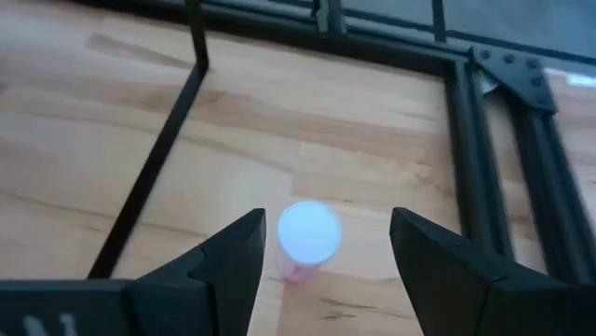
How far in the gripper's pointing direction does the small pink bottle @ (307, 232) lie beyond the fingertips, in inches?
Close to 0.5 in.

